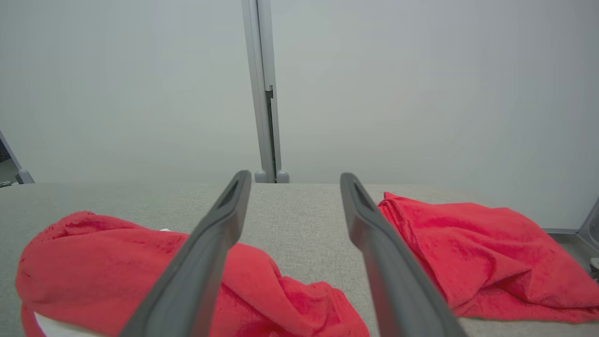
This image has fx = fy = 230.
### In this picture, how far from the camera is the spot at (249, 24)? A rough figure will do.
Maybe 56 cm.

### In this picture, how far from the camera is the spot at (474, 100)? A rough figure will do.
Maybe 58 cm.

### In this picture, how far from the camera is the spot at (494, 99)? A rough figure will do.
Maybe 58 cm.

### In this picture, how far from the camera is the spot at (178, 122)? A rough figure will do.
Maybe 70 cm.

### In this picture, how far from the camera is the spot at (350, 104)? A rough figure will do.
Maybe 62 cm.

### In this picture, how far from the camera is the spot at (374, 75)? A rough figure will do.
Maybe 58 cm.

